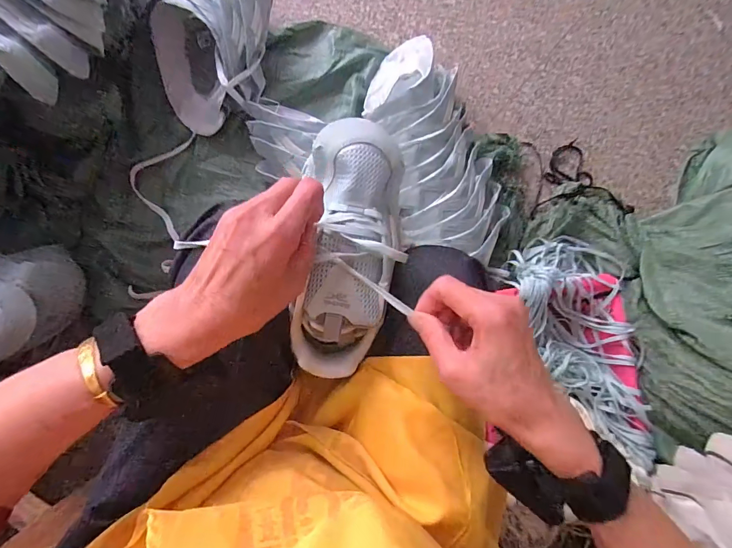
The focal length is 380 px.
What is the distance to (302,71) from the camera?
0.757m

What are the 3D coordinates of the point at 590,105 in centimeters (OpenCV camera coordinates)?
(50.5, -37.9, 86.0)

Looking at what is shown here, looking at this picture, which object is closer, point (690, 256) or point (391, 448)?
point (391, 448)

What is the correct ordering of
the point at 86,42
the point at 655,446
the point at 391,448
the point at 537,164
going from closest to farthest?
the point at 391,448
the point at 86,42
the point at 655,446
the point at 537,164

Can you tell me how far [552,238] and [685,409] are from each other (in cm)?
35.7

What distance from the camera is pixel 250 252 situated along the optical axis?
25.4 centimetres

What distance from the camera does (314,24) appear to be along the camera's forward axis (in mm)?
793

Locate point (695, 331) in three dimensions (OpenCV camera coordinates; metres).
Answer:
(0.554, 0.096, 0.643)

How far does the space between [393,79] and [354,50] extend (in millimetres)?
100

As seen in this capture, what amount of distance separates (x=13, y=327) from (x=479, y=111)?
88.6 cm

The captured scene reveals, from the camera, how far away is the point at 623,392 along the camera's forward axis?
649 millimetres

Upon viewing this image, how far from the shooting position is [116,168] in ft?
2.281

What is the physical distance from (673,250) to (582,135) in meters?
0.305

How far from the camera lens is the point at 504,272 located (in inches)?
27.75

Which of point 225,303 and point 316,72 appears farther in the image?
point 316,72

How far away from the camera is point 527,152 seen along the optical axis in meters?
0.822

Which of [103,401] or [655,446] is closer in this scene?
[103,401]

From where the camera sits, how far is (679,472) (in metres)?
0.560

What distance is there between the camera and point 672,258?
0.723 metres

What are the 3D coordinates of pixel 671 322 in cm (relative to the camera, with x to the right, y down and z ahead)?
(53.7, 8.6, 67.1)

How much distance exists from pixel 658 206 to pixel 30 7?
1100 mm

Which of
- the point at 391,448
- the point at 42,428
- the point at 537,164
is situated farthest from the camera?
the point at 537,164

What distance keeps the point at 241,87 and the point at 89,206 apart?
349 millimetres
